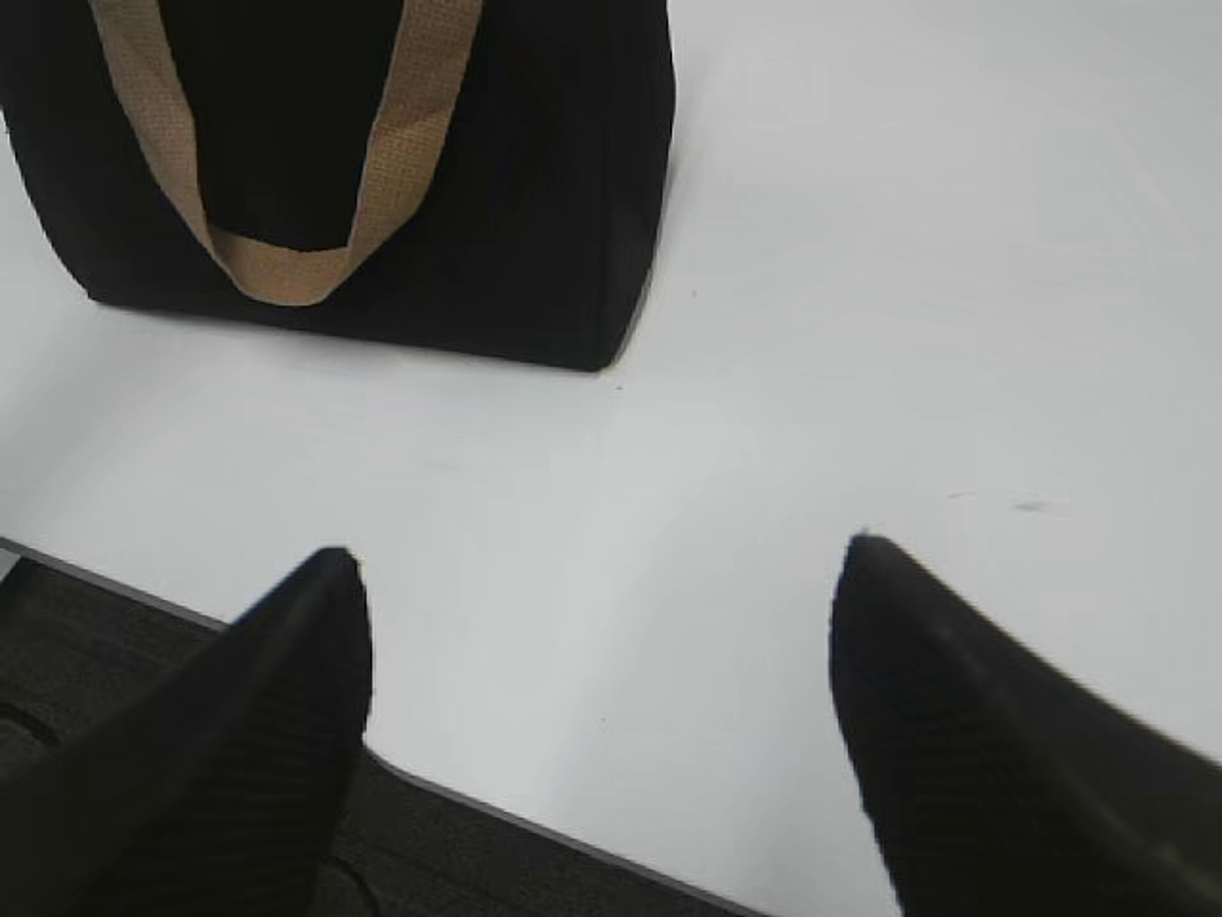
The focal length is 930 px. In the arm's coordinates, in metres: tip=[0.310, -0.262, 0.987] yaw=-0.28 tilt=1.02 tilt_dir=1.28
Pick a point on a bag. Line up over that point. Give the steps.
Bag: pixel (434, 172)
Where the gripper would land: (581, 882)
Error right in the image ~ -0.056 m
Error up in the image ~ 0.228 m
Image right, in the arm's axes = (cos(yaw), sin(yaw)) = (cos(-0.28), sin(-0.28)) = (0.961, -0.276)
Image up, in the arm's axes = (-sin(yaw), cos(yaw)) = (0.276, 0.961)
Move = error right * image right + error up * image up = -0.056 * (0.961, -0.276) + 0.228 * (0.276, 0.961) = (0.009, 0.235) m
Goal = tip + move = (0.310, -0.262) + (0.009, 0.235) = (0.319, -0.027) m
Distance to move = sqrt(0.009**2 + 0.235**2) = 0.235 m
Lined up already (within 0.02 m)? 0.235 >= 0.02, so no
